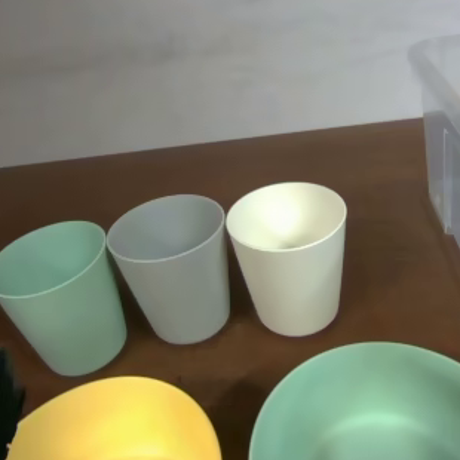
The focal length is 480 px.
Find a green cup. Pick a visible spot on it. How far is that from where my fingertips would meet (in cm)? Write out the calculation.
Where the fingertips would meet: pixel (249, 370), depth ≈ 9.5 cm
Green cup: pixel (82, 322), depth ≈ 29.6 cm
Forward = object depth - fingertip depth = 29.6 - 9.5 = 20.1 cm
Right of the fingertips ≈ -10.5 cm
Down from the fingertips ≈ 4.2 cm
Distance = sqrt(forward^2 + right^2 + down^2) = sqrt(20.1^2 + (-10.5)^2 + 4.2^2) = 23.1 cm
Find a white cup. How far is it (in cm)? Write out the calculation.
Location: (287, 218)
Edge pixels: (287, 183), (287, 334)
Size in pixels = 334 - 183 = 151 px
True size ≈ 10.2 cm
Distance = focal length * true size / size in pixels = 480 * 10.2 / 151 = 32.4 cm
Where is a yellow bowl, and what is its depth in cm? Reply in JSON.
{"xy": [125, 422], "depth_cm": 26.0}
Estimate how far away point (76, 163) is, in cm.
65.4
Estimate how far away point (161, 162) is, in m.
0.610
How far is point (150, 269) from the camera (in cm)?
28.6
